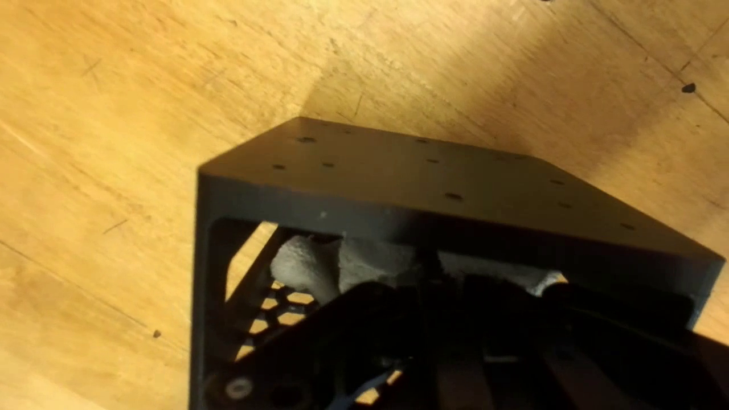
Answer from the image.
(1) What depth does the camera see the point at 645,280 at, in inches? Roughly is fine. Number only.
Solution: 4
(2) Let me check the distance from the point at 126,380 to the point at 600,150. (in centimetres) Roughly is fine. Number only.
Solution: 33
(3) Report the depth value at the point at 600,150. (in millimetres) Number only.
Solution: 227
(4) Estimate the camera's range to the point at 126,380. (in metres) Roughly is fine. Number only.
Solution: 0.29
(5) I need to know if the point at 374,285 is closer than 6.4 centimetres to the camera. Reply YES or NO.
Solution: NO
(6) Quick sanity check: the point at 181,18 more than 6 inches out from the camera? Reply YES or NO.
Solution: YES
